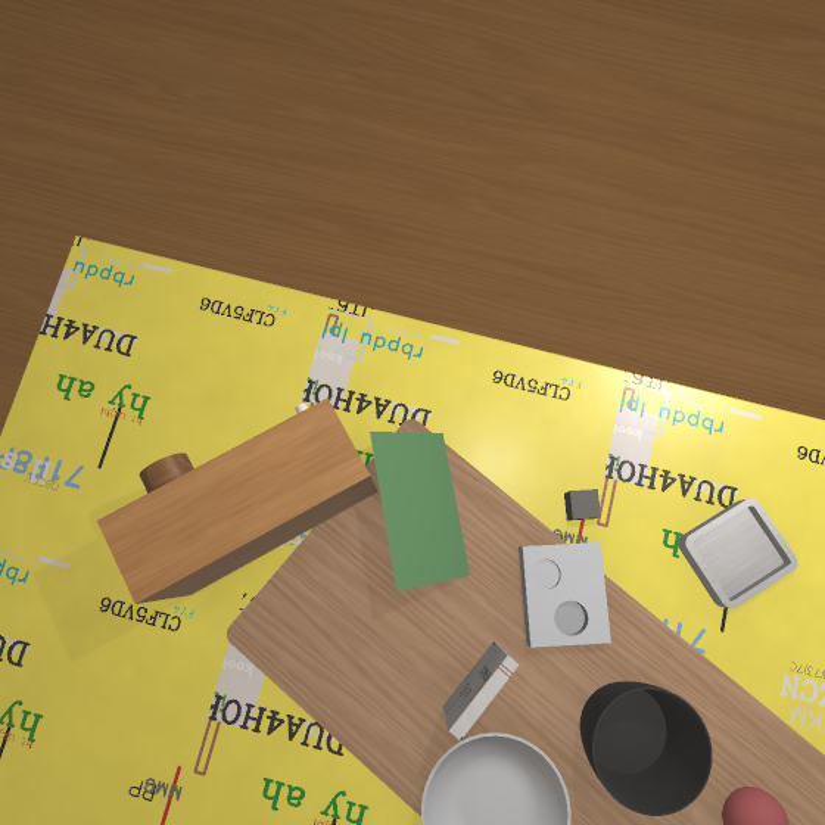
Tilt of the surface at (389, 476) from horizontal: 49°
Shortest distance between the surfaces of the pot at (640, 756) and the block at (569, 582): 36 millimeters
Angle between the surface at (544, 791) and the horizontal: 42°
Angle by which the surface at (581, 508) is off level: 0°
